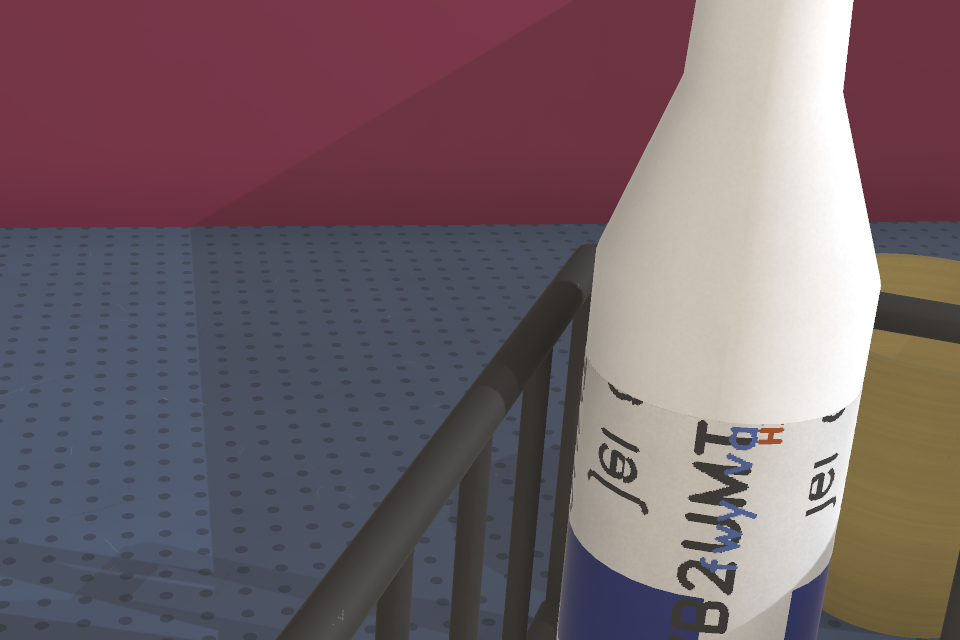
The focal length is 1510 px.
the surface at (681, 333) camera range (centimeters): 30
nearer item, the surface at (945, 588) vs the surface at (170, 238): surface at (945, 588)
camera-to-surface at (649, 130) distance (centimeters): 74
the surface at (654, 600) depth (from camera) (centimeters): 32
